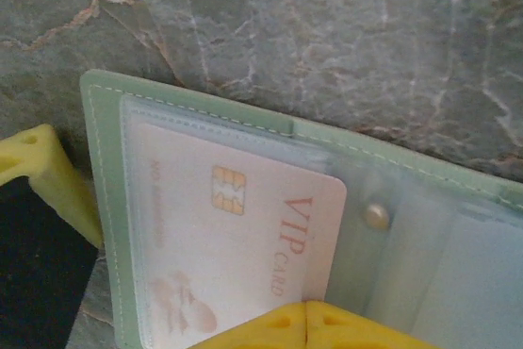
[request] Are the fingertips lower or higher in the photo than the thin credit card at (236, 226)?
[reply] Lower.
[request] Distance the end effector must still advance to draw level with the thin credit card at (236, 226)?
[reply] 1.3 cm.
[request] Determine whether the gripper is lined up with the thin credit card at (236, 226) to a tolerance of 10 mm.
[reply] Nope.
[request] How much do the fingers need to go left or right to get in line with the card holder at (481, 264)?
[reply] Right by 3.6 cm.
